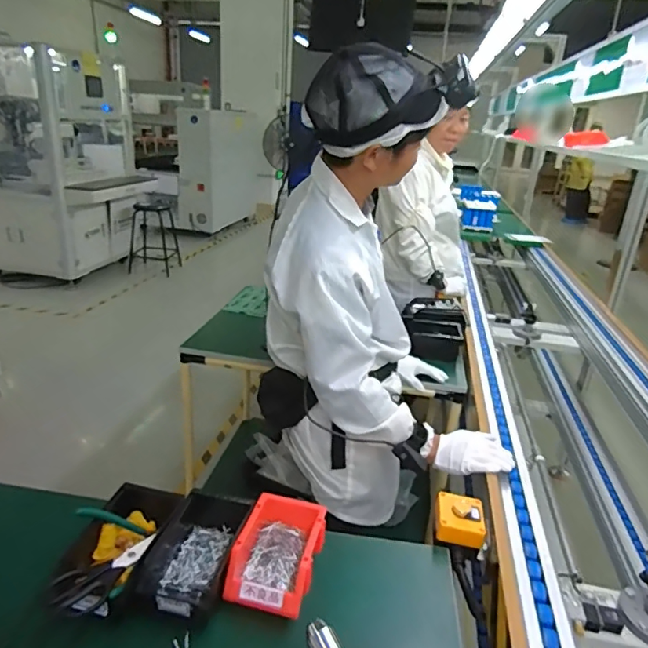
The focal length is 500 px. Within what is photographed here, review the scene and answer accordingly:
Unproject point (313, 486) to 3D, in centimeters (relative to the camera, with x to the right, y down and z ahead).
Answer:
(-2.3, 35.8, 109.8)

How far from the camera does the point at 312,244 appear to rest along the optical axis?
3.088ft

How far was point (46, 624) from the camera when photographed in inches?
25.07

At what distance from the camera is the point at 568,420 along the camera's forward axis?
7.841 feet

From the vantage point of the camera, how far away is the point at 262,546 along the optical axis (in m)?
0.751

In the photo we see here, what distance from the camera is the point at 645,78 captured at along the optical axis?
7.319ft

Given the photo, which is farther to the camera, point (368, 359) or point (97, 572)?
point (368, 359)

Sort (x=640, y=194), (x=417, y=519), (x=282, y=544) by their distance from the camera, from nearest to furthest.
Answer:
1. (x=282, y=544)
2. (x=417, y=519)
3. (x=640, y=194)

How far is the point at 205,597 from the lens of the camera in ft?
2.234

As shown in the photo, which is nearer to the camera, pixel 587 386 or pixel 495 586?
pixel 495 586

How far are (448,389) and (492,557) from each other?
1.959 ft

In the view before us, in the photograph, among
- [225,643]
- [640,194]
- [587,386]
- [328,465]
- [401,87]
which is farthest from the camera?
[587,386]

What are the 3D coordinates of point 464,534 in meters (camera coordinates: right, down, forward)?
(0.234, 0.350, 0.824)

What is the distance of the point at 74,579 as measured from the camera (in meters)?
0.657

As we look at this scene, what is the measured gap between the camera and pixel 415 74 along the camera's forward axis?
86.5cm

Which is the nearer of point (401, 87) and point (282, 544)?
point (282, 544)

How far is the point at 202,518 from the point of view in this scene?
0.815 metres

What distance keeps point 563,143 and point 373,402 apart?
6.792 ft

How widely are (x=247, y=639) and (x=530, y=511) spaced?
563 millimetres

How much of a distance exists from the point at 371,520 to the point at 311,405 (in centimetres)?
29.9

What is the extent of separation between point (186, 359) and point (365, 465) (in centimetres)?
66.0

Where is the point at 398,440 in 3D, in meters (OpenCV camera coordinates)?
(0.149, 0.232, 0.990)

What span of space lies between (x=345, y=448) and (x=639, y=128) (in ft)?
5.833
